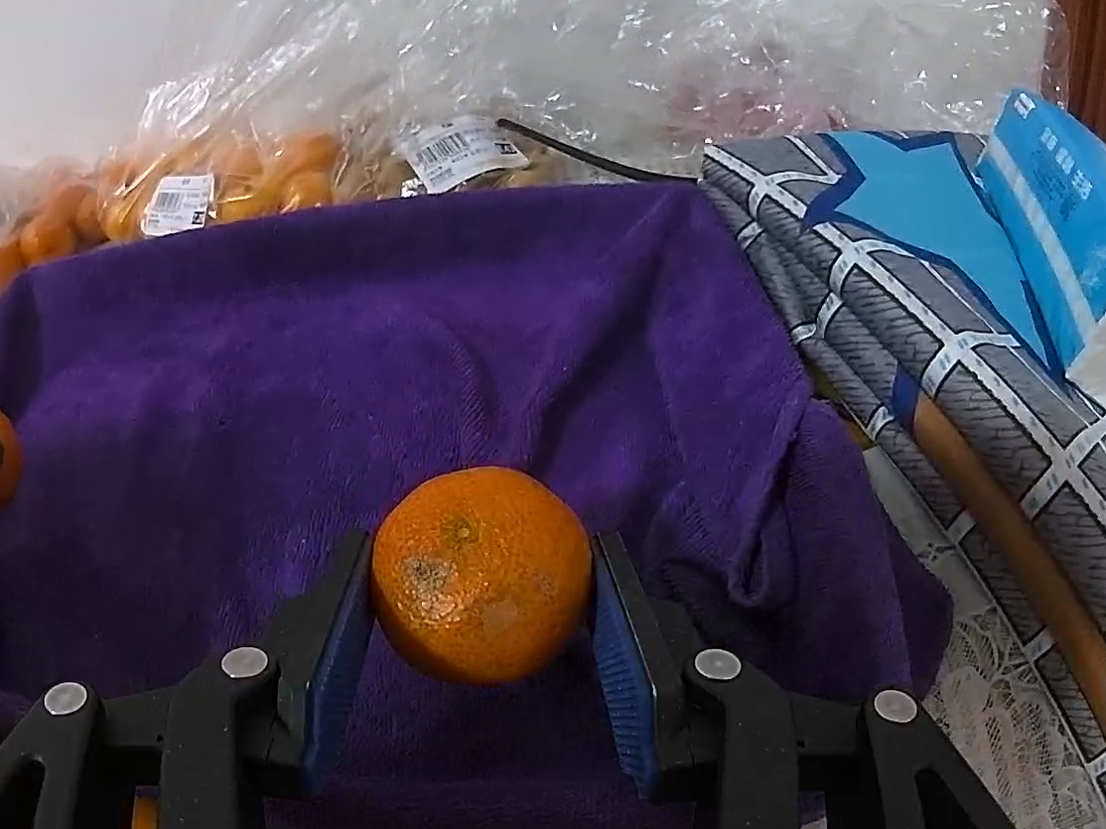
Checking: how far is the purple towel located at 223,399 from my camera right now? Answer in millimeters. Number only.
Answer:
206
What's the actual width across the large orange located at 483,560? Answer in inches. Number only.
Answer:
1.5
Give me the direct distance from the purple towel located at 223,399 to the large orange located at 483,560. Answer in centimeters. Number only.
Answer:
14.6
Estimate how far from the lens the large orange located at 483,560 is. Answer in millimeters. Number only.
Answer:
97
